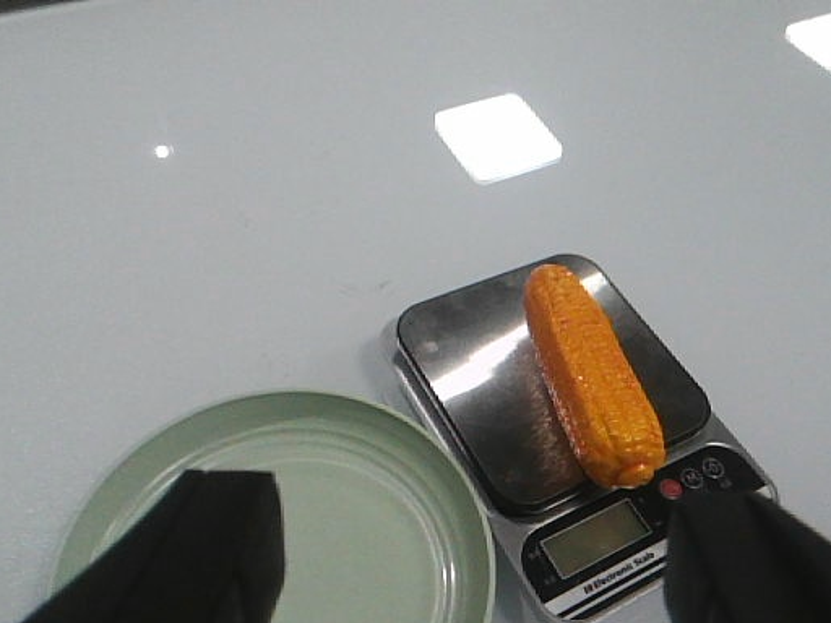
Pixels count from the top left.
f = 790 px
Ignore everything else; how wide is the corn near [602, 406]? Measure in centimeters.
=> 4.1
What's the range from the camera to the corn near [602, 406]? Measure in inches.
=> 14.8
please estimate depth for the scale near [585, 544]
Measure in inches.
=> 15.3
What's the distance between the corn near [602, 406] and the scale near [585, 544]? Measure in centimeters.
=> 7.0
